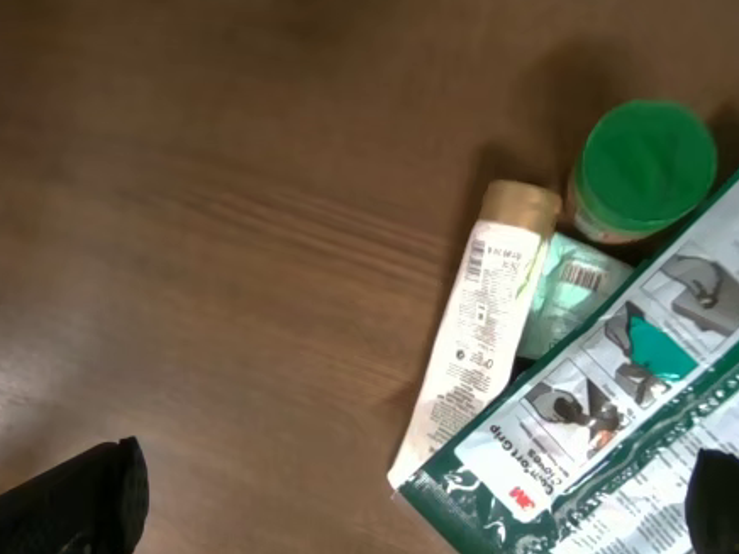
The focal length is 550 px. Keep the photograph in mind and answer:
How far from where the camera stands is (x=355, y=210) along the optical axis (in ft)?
1.303

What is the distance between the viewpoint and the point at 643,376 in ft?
0.970

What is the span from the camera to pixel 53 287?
1.475 ft

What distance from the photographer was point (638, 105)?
0.277 metres

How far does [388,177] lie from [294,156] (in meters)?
0.074

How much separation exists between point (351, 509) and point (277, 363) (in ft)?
0.376

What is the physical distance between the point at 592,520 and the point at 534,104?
10.60 inches

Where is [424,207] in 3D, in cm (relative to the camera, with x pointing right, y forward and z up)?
(3.9, 38.6, 4.9)

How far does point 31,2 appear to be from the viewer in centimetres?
47.7

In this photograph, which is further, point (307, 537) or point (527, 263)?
point (307, 537)

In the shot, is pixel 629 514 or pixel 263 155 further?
pixel 263 155

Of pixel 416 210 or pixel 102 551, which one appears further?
pixel 416 210

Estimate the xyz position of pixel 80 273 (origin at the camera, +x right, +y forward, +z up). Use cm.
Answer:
(-22.6, 44.5, 0.3)

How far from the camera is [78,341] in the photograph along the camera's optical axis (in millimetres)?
441

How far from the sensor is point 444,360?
1.164 feet

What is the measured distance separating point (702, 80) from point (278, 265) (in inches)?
12.49

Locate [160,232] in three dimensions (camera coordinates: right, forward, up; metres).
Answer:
(-0.160, 0.432, 0.034)

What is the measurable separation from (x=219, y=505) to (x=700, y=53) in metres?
0.460

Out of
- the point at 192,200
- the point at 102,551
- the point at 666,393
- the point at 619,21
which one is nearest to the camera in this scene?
the point at 102,551

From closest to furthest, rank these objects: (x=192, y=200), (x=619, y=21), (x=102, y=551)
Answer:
(x=102, y=551) → (x=619, y=21) → (x=192, y=200)

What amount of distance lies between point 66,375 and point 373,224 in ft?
0.881

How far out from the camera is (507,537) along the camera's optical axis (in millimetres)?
316

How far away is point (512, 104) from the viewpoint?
1.240 feet
